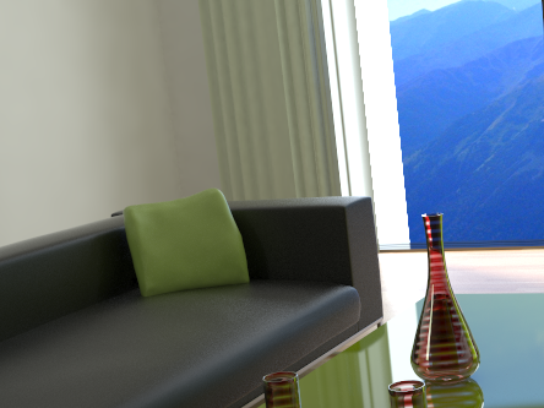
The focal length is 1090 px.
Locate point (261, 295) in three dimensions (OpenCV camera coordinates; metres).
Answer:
(-0.03, 0.31, 3.68)

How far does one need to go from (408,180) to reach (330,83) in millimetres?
5888

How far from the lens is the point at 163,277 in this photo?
3.86 meters

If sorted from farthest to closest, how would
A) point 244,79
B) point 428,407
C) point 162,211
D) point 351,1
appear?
1. point 244,79
2. point 351,1
3. point 162,211
4. point 428,407

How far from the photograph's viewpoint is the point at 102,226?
3986 mm

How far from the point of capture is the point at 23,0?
5.83m

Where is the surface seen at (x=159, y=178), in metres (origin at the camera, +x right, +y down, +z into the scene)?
(-0.67, -0.15, 6.79)

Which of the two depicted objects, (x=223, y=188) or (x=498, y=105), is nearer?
(x=223, y=188)

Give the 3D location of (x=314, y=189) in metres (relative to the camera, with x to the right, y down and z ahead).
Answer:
(0.25, -0.09, 6.40)

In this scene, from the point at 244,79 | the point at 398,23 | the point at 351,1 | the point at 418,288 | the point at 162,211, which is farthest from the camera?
the point at 398,23

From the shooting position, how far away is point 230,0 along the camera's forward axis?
6.47 m

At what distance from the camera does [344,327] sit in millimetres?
3742

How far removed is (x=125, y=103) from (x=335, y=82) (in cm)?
125

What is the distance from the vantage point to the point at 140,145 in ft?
21.8

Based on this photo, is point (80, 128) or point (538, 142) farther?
point (538, 142)

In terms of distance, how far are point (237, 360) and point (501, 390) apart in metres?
0.92

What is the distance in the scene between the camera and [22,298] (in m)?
3.53

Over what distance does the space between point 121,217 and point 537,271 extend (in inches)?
87.2

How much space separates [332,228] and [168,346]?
3.10 feet

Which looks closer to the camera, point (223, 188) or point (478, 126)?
point (223, 188)

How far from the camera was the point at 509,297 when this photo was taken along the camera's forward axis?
131 inches

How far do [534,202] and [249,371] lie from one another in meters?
9.33

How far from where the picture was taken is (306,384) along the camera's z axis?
2.66 meters
